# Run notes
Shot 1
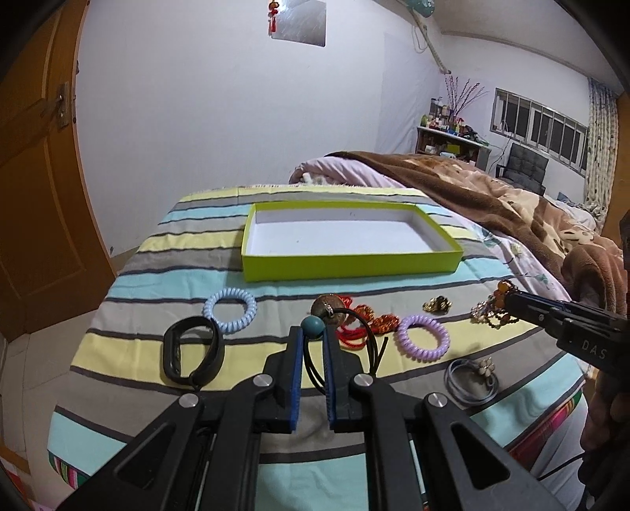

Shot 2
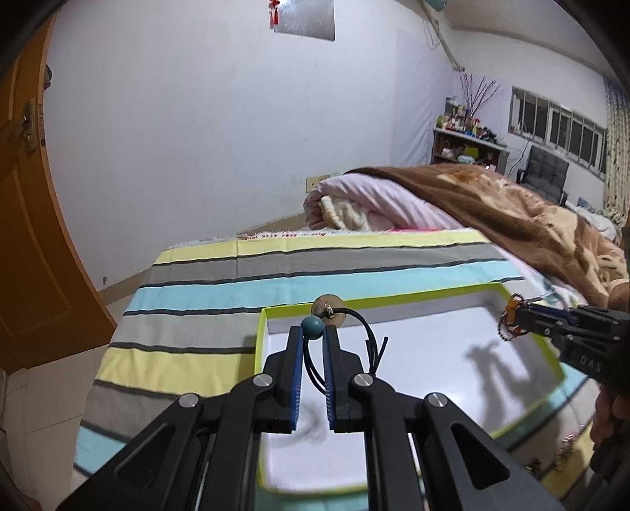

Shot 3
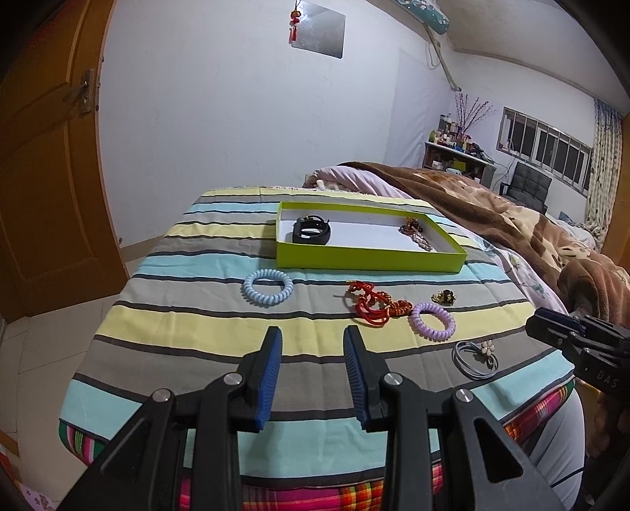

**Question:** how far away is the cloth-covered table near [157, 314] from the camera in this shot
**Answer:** Somewhere near 20.5 centimetres.

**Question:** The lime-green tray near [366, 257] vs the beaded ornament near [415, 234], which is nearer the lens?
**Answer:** Pretty sure it's the lime-green tray.

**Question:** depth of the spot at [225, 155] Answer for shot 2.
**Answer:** 100.6 centimetres.

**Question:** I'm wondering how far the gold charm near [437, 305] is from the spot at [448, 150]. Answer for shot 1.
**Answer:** I get 255.5 centimetres.

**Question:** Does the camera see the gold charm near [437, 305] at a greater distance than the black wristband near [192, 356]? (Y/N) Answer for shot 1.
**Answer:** Y.

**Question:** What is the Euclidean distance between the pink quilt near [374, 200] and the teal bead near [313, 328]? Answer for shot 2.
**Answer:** Somewhere around 51.8 centimetres.

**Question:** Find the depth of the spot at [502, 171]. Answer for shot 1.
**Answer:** Its depth is about 166.2 centimetres.

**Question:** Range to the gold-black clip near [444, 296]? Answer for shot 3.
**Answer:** Close to 26.1 centimetres.

